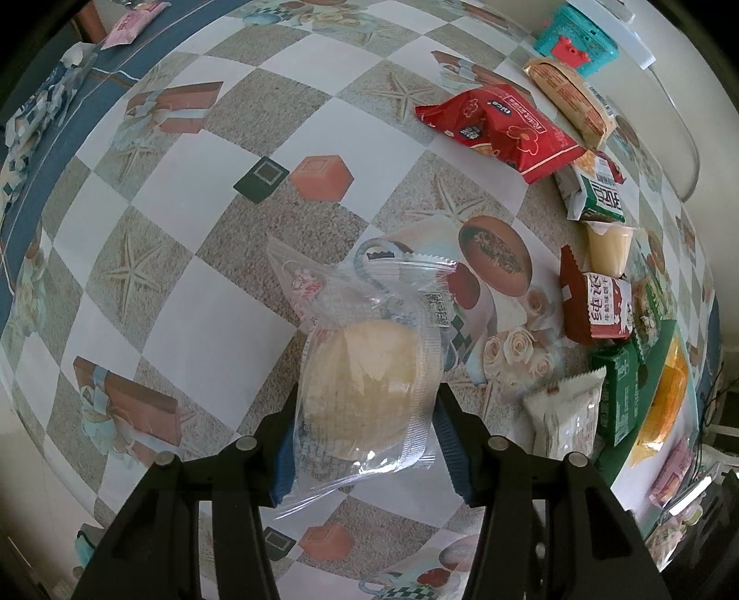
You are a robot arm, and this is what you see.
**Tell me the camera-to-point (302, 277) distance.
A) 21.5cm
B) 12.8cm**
B)

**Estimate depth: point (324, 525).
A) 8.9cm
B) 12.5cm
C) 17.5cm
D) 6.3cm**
B)

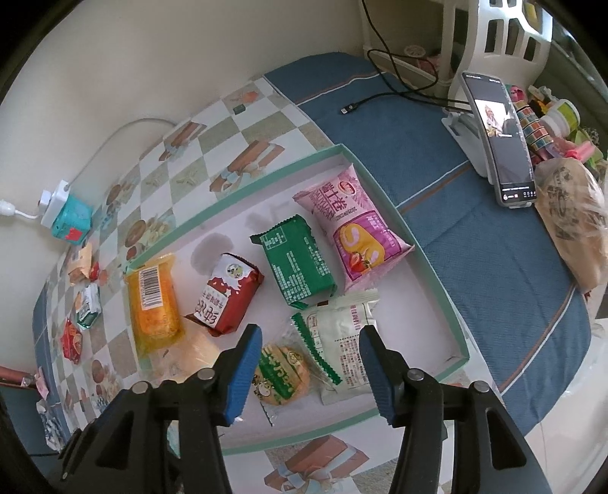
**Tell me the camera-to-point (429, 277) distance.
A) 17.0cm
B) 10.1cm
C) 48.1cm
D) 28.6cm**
A)

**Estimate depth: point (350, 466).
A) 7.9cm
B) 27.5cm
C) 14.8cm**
C)

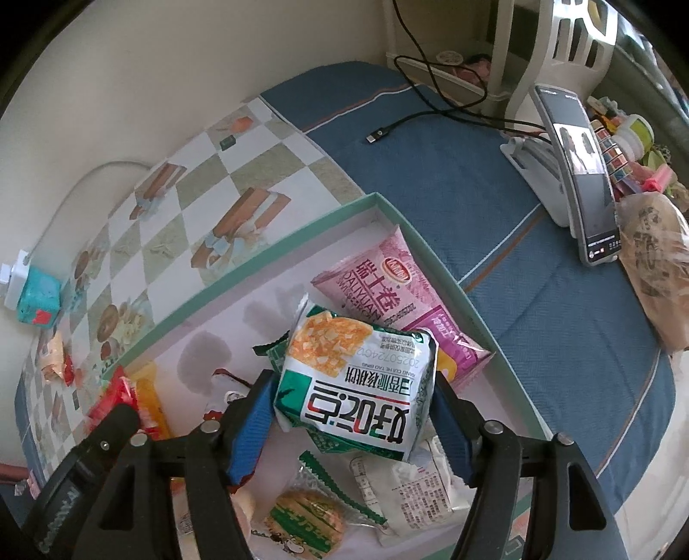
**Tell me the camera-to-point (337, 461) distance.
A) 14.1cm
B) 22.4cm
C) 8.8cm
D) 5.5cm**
A)

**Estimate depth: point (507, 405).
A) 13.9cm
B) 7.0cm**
A)

